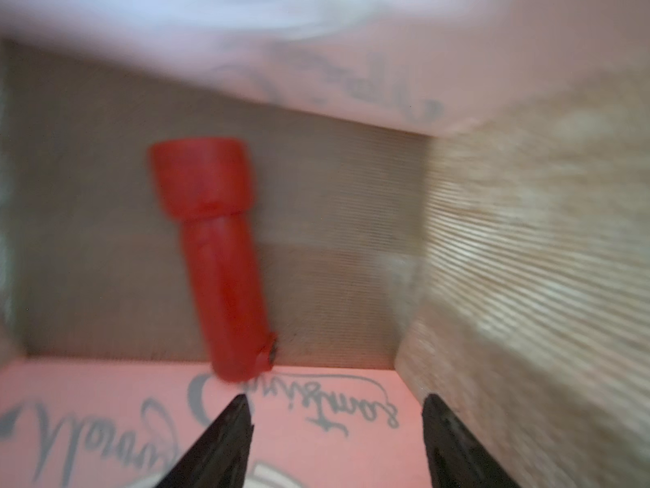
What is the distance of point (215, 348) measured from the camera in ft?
0.515

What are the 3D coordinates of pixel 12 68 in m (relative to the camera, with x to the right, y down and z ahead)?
(-0.160, -0.085, 0.149)

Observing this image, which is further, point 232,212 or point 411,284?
point 411,284

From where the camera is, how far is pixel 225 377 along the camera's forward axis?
16.2 cm

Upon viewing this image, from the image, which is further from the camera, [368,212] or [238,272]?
[368,212]

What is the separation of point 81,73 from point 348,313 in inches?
7.75

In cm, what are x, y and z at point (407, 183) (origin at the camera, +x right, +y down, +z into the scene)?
(5.5, -3.8, 18.0)

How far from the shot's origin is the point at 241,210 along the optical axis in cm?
15.3

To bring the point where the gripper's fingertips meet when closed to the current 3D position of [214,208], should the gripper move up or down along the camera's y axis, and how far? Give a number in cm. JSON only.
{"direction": "up", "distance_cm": 6.9}

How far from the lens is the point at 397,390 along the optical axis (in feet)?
0.558

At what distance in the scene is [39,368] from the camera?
163 mm

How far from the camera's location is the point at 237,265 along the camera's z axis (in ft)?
0.510

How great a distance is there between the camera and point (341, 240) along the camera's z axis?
181 millimetres

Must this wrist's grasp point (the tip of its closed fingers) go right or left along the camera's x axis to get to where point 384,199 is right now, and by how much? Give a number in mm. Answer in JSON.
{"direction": "right", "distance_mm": 36}

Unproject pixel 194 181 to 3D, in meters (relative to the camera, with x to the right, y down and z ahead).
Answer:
(-0.064, -0.029, 0.138)

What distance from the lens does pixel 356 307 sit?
0.184 m

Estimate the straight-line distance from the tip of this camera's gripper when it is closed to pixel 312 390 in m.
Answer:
0.075

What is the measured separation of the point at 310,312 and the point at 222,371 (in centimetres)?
6.0

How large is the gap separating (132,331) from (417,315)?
7.18 inches

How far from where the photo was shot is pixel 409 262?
0.616ft

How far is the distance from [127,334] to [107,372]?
0.022 metres

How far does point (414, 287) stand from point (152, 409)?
17.0 cm

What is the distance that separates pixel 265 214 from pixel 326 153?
52mm

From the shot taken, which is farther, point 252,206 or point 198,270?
point 252,206

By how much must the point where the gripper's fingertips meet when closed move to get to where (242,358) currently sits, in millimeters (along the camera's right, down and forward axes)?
(-51, 10, 65)
